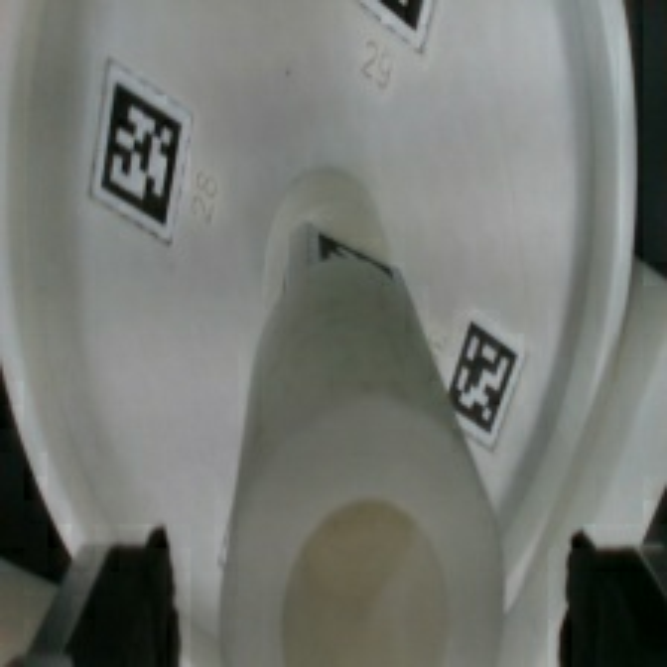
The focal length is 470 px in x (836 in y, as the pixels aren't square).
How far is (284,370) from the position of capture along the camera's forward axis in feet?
0.25

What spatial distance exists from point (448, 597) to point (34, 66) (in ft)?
0.45

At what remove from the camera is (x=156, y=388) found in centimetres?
16.3

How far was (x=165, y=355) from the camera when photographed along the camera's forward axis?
161 mm

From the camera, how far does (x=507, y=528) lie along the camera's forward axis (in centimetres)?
18.5

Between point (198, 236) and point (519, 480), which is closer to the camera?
point (198, 236)

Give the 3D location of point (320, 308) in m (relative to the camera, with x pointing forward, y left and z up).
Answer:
(0.086, 0.003, 0.002)

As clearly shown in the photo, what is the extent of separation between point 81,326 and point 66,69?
1.80 inches

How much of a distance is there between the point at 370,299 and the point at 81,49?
105 millimetres

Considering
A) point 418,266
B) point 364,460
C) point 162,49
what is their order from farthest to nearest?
point 418,266 > point 162,49 > point 364,460

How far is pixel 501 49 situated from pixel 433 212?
3.6 cm

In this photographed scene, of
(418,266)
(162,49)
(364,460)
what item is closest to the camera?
(364,460)

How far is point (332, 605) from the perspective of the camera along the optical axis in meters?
0.08

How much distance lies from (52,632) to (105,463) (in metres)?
0.11

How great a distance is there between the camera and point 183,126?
0.15 meters

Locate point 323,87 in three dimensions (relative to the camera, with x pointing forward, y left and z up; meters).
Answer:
(0.148, 0.005, 0.042)

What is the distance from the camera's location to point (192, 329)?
16.0 centimetres

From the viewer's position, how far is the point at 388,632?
8.0 centimetres

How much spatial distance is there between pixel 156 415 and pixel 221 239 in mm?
43

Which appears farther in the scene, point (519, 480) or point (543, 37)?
point (519, 480)

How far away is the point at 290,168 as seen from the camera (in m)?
0.15

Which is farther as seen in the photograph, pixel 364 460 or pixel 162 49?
pixel 162 49

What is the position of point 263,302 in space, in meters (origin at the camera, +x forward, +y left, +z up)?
(0.160, 0.025, 0.005)
